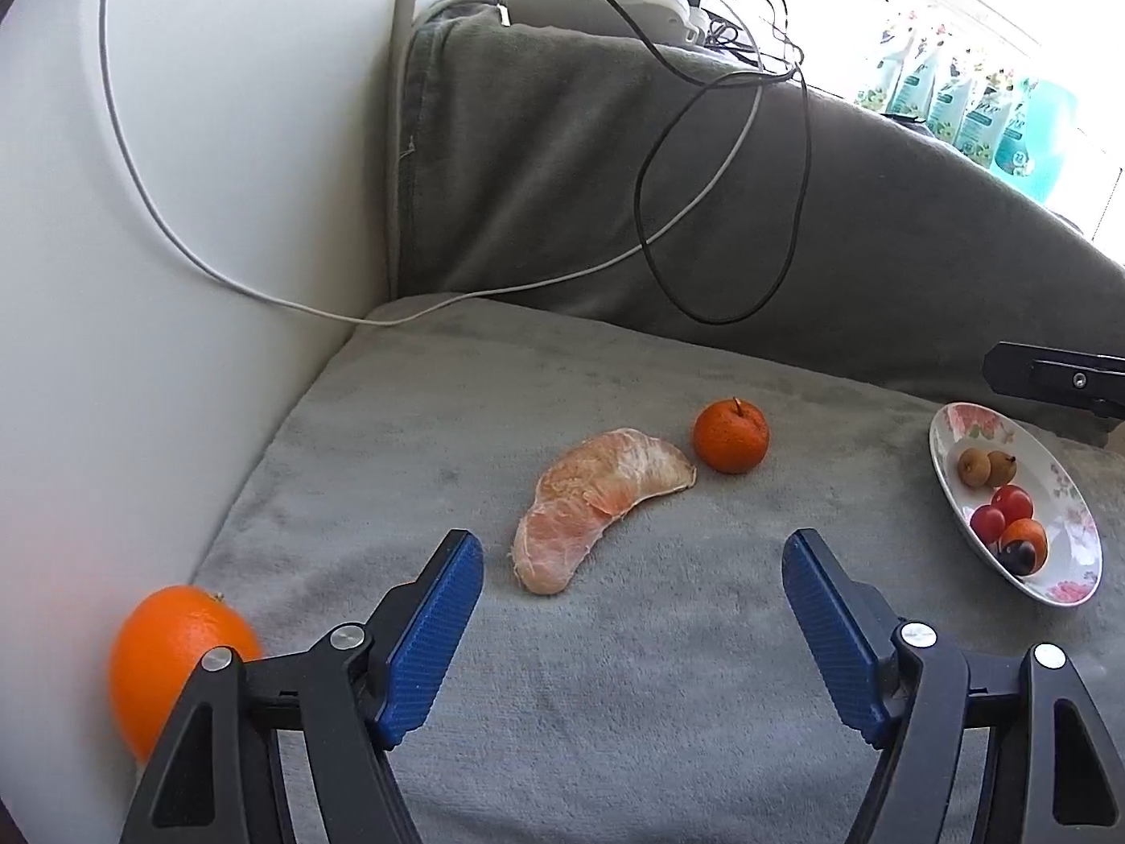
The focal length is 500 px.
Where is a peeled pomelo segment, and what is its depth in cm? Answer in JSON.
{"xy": [595, 482], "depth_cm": 21.7}
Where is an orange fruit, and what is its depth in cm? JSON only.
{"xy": [730, 432], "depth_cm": 25.1}
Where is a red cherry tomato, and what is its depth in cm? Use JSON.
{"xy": [1015, 504], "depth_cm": 25.0}
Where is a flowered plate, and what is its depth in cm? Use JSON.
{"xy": [1056, 490], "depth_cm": 28.1}
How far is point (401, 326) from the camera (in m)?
0.29
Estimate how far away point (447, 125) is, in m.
0.26
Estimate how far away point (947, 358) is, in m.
0.37
